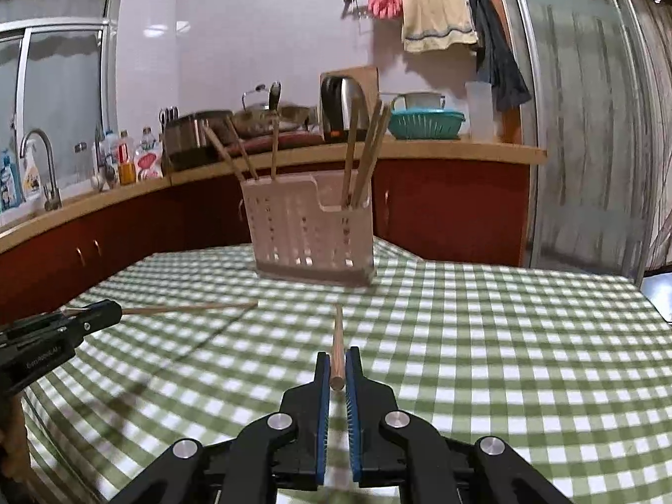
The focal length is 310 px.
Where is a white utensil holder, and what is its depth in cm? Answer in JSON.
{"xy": [304, 236], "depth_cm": 39.6}
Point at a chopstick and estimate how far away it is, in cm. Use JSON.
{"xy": [240, 177], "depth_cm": 41.3}
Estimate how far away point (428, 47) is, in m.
0.84
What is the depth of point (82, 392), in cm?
22.6
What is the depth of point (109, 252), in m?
0.74
